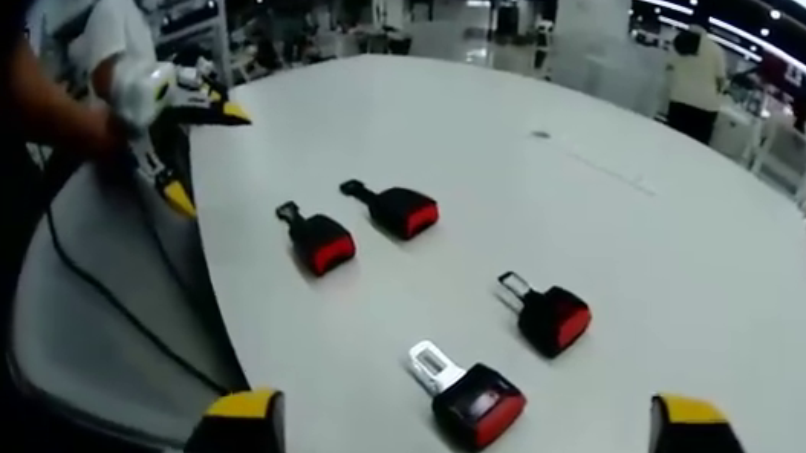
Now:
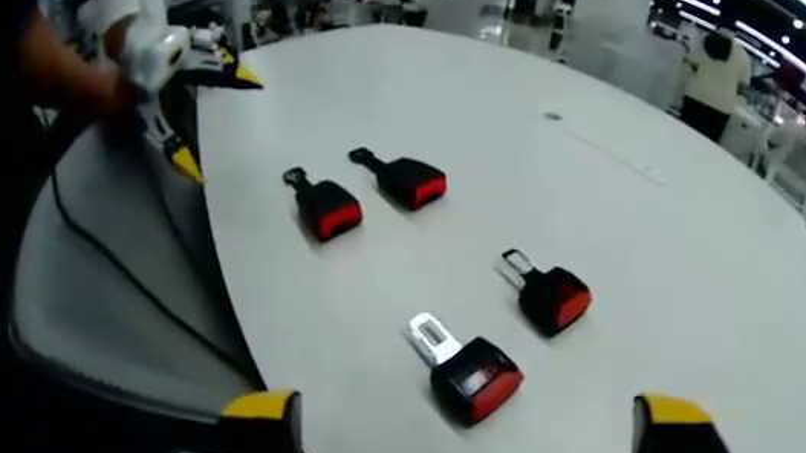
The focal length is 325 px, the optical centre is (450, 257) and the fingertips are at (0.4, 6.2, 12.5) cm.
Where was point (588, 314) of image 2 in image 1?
[588, 332]
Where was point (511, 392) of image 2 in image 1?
[515, 417]
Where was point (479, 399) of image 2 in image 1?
[483, 426]
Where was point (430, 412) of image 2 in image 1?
[433, 440]
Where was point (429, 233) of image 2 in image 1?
[423, 261]
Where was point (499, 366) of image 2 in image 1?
[501, 391]
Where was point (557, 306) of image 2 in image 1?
[557, 327]
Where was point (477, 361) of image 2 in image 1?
[479, 388]
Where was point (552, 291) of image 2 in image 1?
[551, 311]
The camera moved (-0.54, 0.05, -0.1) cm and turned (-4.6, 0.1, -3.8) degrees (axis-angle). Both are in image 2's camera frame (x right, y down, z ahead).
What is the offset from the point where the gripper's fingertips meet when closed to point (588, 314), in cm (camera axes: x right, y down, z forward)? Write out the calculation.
In image 1: (588, 332)
Lens distortion: small
With the camera's turn undone = (588, 332) rotated by (4.6, -0.1, 3.8) degrees = (581, 314)
Parallax in x = 581 - 588 = -7 px, too small to triangulate
Estimated depth ≈ 27.0 cm
Right of the camera ≈ 12.3 cm
Down from the camera ≈ 5.1 cm
From the fingertips = (right, down, depth) - fingertips = (12.3, 5.1, 27.0) - (0.4, 6.2, 12.5) = (11.9, -1.1, 14.5) cm
Between the fingers? no
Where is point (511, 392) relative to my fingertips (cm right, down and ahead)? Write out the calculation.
In image 1: (515, 417)
Lens distortion: too large to triangulate
Estimated depth ≈ 20.4 cm
Right of the camera ≈ 4.1 cm
Down from the camera ≈ 9.2 cm
From the fingertips = (right, down, depth) - fingertips = (4.1, 9.2, 20.4) - (0.4, 6.2, 12.5) = (3.7, 3.0, 7.9) cm
Between the fingers? no
